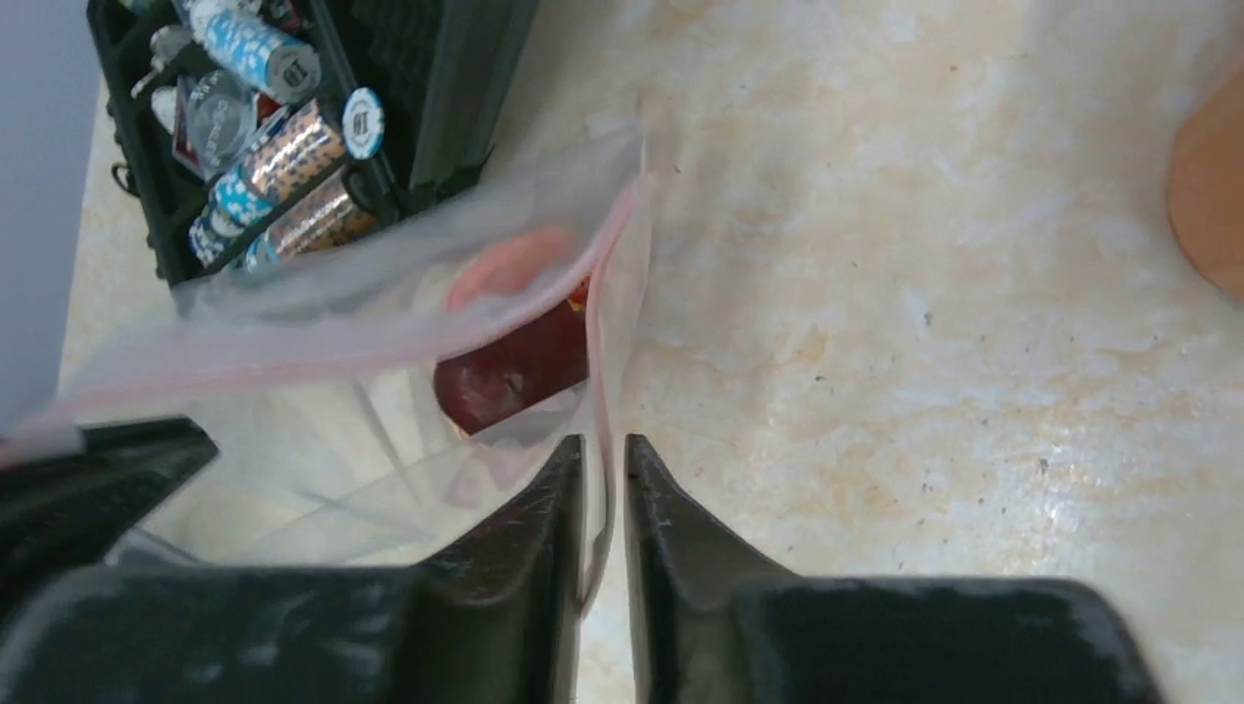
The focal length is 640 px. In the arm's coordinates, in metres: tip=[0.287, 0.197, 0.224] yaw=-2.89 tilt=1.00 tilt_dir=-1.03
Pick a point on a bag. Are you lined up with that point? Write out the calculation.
Bag: at (360, 477)
Spot straight below the gripper: (767, 420)
Gap right in the image ~ -0.285 m
Gap up in the image ~ -0.047 m
Image right, in the arm's axes = (cos(yaw), sin(yaw)) = (cos(-2.89), sin(-2.89)) = (-0.969, -0.249)
Image up, in the arm's axes = (-sin(yaw), cos(yaw)) = (0.249, -0.969)
Move = gap right * image right + gap up * image up = -0.285 * (-0.969, -0.249) + (-0.047) * (0.249, -0.969) = (0.264, 0.117) m
Goal = tip + move = (0.287, 0.197) + (0.264, 0.117) = (0.551, 0.314) m
Distance to move = sqrt(0.264**2 + 0.117**2) = 0.289 m
Lined up (within 0.02 m)? 0.289 >= 0.02, so no
